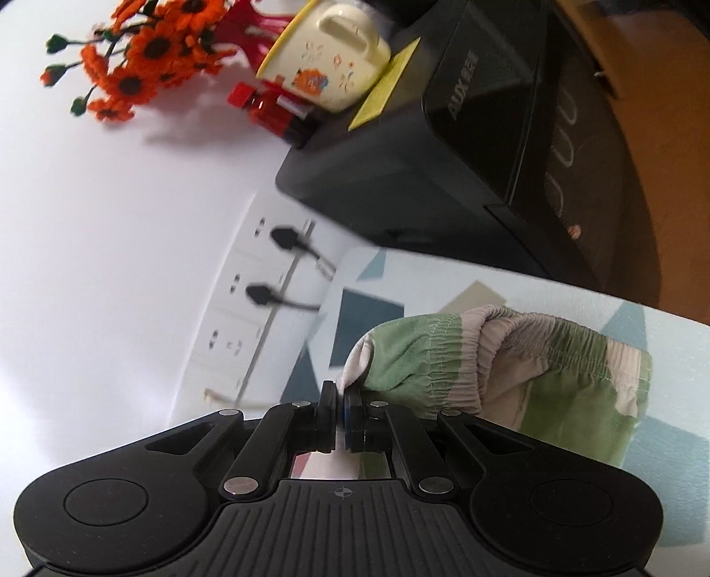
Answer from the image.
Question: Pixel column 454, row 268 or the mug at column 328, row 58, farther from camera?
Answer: pixel column 454, row 268

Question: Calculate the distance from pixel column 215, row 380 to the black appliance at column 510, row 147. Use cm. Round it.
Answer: 46 centimeters

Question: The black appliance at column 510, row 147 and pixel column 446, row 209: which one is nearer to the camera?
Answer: the black appliance at column 510, row 147

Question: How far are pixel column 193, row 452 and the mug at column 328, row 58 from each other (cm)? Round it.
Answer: 26 centimeters

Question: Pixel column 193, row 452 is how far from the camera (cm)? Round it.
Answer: 7 centimeters

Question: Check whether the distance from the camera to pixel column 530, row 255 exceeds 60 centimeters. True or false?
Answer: false

